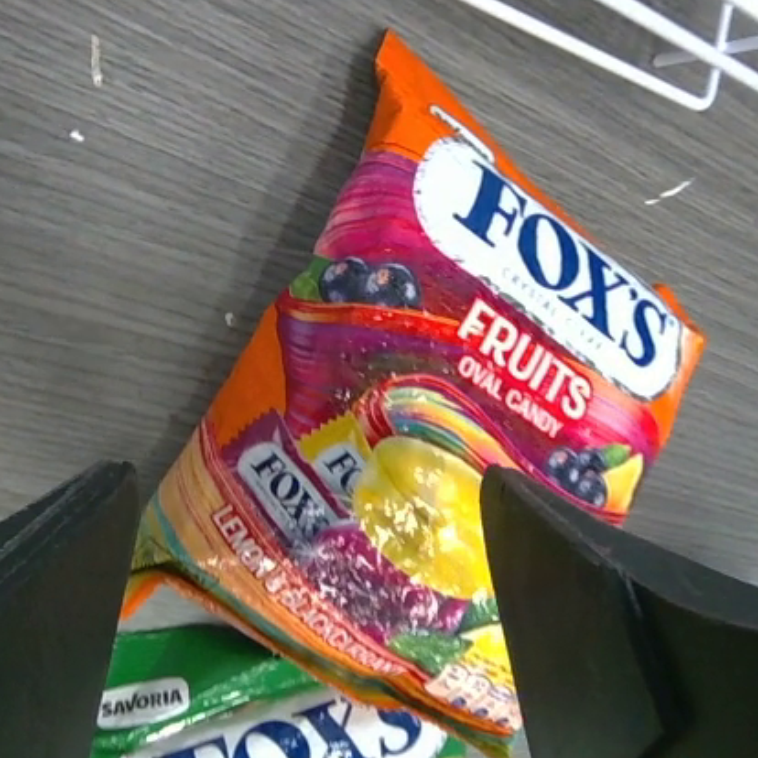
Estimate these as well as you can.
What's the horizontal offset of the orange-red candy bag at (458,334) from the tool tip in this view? right by 36 millimeters
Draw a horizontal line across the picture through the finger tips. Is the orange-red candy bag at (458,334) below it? no
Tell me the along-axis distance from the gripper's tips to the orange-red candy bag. 39 millimeters
